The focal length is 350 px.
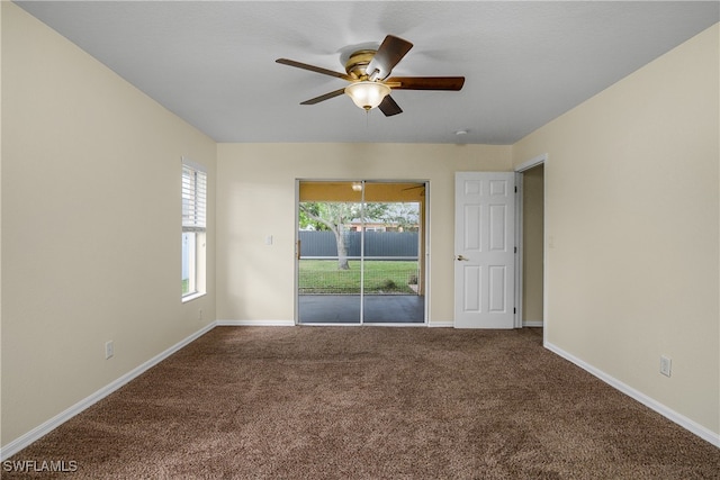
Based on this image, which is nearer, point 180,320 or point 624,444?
point 624,444

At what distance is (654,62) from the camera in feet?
8.07

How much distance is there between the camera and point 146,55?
2.45 m

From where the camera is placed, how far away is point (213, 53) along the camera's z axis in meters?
2.40

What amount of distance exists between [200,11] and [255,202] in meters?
2.90

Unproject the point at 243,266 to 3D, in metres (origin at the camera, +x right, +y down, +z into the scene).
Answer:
(-1.56, 0.36, 4.71)

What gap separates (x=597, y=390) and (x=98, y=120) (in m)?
4.30

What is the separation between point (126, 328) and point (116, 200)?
104 cm

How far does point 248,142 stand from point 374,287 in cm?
260

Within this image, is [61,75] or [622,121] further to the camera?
[622,121]

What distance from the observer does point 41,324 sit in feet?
6.78

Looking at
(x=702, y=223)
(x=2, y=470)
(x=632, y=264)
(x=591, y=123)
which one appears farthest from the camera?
(x=591, y=123)

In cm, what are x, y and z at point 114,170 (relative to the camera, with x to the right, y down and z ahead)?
(-190, -54, 272)

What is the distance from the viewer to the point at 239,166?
15.4ft

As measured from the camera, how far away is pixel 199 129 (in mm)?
4133

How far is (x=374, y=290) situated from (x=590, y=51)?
3499 millimetres

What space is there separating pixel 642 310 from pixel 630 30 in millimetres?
1879

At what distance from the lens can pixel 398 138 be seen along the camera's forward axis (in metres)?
4.47

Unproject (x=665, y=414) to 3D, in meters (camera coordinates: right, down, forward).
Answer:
(2.05, 1.17, 2.35)

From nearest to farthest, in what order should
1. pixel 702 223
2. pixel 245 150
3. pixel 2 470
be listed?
pixel 2 470 → pixel 702 223 → pixel 245 150

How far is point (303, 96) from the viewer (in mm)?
3131

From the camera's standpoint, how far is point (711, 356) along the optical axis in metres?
2.08
